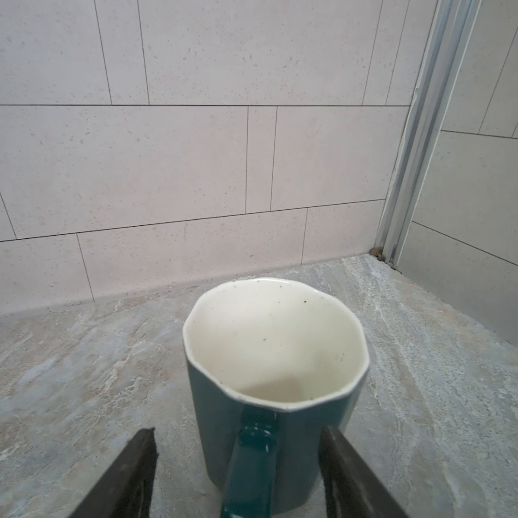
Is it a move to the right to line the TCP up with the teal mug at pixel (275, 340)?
yep

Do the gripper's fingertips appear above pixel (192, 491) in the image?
yep

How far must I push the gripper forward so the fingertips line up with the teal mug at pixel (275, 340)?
3.2 inches

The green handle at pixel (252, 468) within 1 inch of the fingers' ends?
yep

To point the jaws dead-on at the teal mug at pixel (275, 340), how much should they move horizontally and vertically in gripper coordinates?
right 1.0 inches and down 0.9 inches

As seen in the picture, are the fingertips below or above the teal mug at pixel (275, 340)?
below

